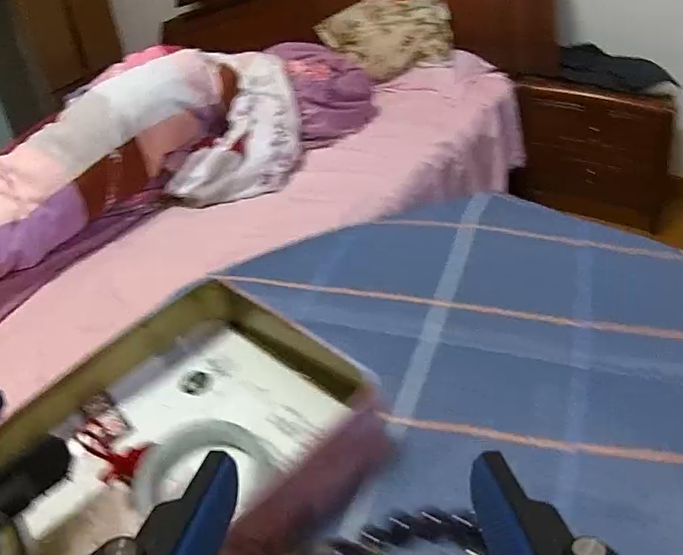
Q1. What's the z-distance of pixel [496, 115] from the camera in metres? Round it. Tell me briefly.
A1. 1.2 m, roughly.

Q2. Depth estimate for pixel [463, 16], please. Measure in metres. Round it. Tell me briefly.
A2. Roughly 1.4 m from the viewpoint.

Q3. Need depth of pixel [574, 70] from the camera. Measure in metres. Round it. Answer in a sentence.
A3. The depth is 1.3 m.

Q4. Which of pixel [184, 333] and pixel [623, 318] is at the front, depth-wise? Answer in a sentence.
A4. The nearer one is pixel [623, 318].

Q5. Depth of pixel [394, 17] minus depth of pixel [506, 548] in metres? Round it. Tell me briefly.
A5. Around 1.3 m deeper.

